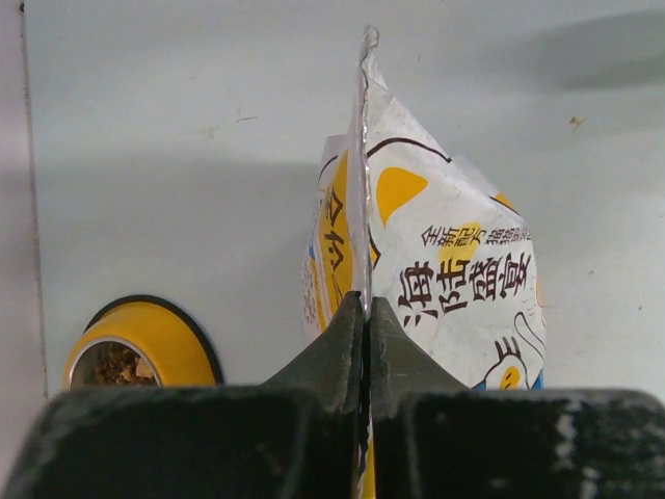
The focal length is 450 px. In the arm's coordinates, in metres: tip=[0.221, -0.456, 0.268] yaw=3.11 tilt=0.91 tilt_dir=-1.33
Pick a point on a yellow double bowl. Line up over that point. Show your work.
Yellow double bowl: at (140, 322)
Where the gripper would land: (466, 266)
Gap right in the image ≈ -0.340 m
Gap up in the image ≈ -0.064 m
Image right, in the arm's axes = (cos(yaw), sin(yaw)) = (cos(3.11), sin(3.11)) = (-1.000, 0.032)
Image up, in the arm's axes = (-sin(yaw), cos(yaw)) = (-0.032, -1.000)
Move = gap right × image right + gap up × image up = -0.340 × (-1.000, 0.032) + (-0.064) × (-0.032, -1.000) = (0.342, 0.053) m
Goal = tip + move = (0.221, -0.456) + (0.342, 0.053) = (0.563, -0.403) m
Distance to move = √(0.342² + 0.053²) = 0.346 m
Lined up before moving (within 0.02 m)? 0.346 ≥ 0.02, so no
